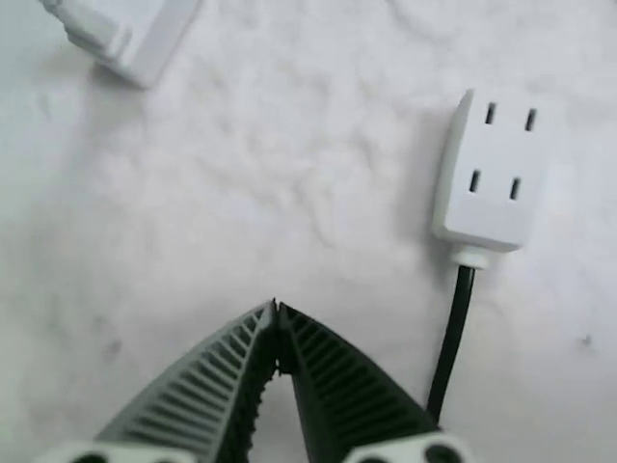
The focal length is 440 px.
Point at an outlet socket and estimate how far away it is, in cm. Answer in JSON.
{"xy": [487, 174], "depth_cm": 11.9}
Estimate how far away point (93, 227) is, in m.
0.156
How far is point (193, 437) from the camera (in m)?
0.080
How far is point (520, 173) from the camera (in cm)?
11.8
